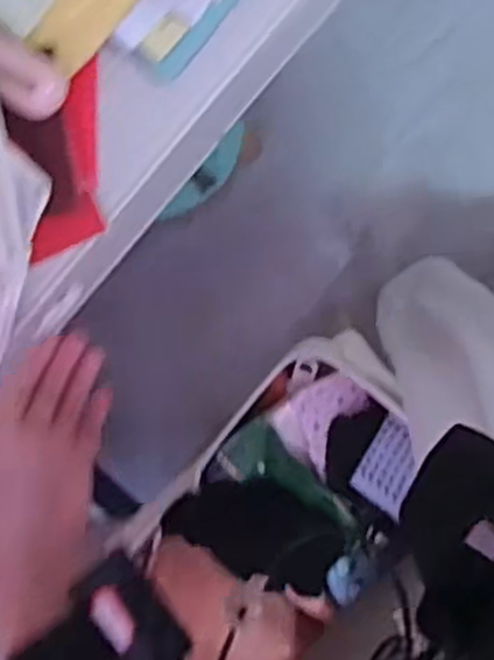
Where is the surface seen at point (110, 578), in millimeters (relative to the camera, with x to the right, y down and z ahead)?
(-68, 125, 469)

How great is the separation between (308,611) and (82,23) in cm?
70.9

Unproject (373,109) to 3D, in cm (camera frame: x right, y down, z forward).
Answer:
(20.8, -36.4, 127.2)

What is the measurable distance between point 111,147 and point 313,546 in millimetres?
553

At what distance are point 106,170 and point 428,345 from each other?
42.8cm

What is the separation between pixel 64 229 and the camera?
0.652m

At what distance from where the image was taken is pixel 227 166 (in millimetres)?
1208

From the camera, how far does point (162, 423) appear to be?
5.192 feet

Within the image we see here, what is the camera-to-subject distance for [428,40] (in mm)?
1207

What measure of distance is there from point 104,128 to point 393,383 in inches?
18.28

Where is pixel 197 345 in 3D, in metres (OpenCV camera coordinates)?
(-0.087, 0.021, 1.566)

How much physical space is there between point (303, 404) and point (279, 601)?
229 mm

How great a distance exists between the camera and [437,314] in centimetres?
96.6

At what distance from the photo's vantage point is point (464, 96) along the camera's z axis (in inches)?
48.85

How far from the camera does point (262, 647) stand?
1016 mm

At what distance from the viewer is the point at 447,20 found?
3.922 ft

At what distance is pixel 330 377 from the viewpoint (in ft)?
3.157
